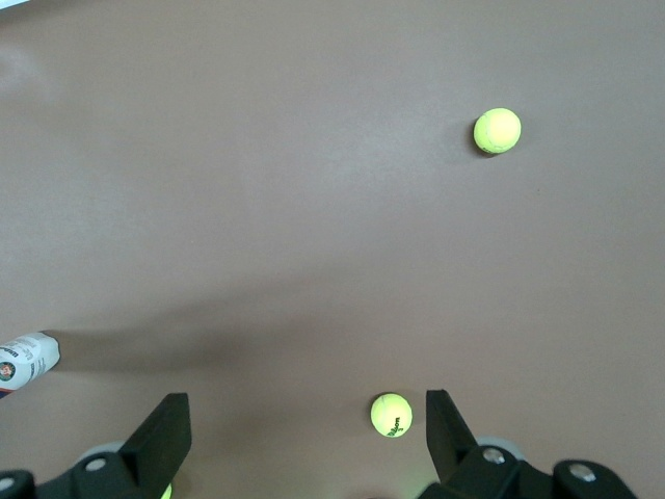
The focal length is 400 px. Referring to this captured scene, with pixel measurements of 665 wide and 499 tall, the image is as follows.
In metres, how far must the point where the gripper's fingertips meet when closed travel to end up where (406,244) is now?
0.518

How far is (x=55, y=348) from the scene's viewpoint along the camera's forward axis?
0.682m

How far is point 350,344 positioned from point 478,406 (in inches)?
9.84

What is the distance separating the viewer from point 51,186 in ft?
2.161

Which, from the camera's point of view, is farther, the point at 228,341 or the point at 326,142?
the point at 228,341

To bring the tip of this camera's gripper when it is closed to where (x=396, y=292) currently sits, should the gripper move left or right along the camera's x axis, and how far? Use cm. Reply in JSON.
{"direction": "right", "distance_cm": 11.3}

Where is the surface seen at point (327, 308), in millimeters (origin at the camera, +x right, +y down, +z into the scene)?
(-12, 96, 678)

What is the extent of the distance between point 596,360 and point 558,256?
19.6cm

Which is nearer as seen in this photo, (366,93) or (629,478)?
(366,93)

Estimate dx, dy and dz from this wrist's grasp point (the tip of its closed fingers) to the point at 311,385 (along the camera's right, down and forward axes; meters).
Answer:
(-0.031, 0.173, 0.533)

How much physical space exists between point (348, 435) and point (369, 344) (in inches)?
6.75

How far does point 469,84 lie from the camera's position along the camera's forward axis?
624 mm

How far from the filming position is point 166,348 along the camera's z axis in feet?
2.277

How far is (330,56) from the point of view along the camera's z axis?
622 millimetres

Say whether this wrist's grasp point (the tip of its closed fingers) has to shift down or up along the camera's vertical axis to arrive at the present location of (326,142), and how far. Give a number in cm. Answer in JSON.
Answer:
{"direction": "up", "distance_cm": 23.2}

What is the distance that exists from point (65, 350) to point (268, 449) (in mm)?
397

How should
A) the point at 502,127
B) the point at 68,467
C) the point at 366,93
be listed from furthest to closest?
the point at 68,467
the point at 366,93
the point at 502,127

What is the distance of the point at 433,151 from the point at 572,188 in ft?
0.760

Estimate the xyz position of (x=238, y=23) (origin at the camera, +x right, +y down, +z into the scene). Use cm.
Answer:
(-15.0, -35.3, 61.8)

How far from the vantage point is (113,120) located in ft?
2.108

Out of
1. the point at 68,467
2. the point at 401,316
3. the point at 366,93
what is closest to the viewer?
the point at 366,93

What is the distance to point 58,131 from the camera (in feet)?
2.121

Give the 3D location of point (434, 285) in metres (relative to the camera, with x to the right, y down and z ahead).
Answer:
(0.166, 0.057, 0.669)

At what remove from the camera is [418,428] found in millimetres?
704

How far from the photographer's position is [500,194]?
2.120 ft

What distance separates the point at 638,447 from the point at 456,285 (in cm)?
43.9

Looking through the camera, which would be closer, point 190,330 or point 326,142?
point 326,142
